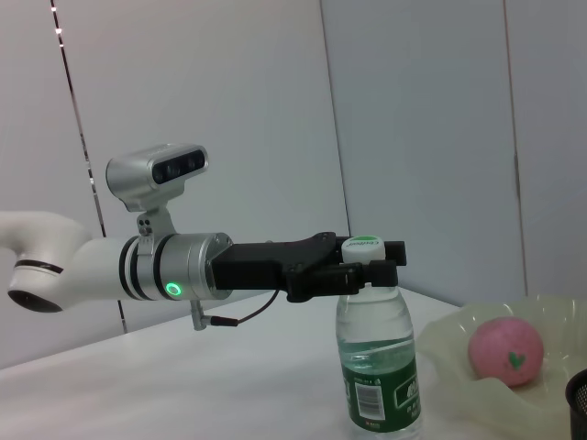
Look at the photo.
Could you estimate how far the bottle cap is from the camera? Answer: ~43.1 cm.
